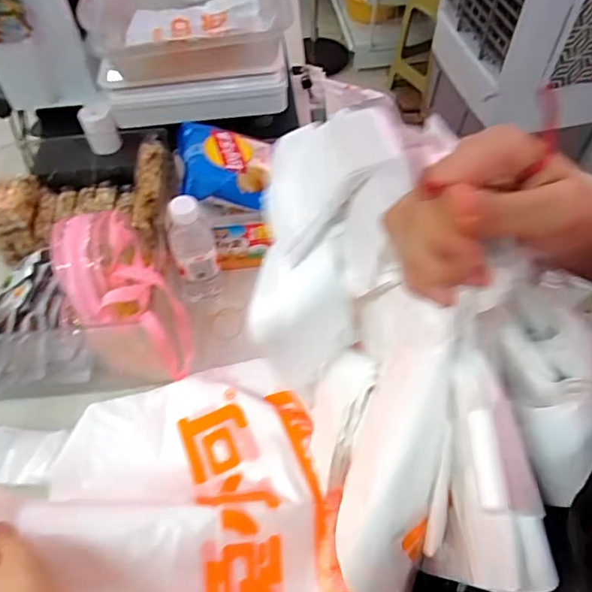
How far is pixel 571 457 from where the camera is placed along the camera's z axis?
24.0 centimetres

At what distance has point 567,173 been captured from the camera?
0.731ft

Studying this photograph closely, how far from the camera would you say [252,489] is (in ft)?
1.65

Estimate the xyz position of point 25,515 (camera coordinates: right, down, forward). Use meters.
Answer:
(-0.251, 0.204, 0.429)

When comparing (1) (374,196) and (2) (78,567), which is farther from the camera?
(2) (78,567)

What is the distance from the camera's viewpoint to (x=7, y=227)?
2.172ft

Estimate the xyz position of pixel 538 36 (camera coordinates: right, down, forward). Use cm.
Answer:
(58.0, -61.9, 126.3)

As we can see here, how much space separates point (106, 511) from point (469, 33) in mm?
1624

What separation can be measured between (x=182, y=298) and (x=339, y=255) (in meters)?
0.40

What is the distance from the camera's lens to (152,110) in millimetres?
703

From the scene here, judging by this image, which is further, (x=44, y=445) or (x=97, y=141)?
(x=97, y=141)

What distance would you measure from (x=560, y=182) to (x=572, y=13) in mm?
1281

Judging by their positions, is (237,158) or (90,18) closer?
(237,158)

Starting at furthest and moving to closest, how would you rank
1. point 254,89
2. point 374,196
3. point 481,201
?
1. point 254,89
2. point 374,196
3. point 481,201

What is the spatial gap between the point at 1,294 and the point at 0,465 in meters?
0.22

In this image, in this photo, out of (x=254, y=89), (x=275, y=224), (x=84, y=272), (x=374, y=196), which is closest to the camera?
(x=374, y=196)

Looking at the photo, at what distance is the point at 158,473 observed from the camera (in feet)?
1.76

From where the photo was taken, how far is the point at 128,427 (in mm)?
565

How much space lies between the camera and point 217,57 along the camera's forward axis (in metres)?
0.65

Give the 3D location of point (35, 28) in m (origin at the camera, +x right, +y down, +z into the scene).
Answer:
(-0.368, -0.370, 0.705)

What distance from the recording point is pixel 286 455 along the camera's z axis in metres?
0.53

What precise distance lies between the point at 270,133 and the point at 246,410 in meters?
0.42

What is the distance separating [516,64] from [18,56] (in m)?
1.16
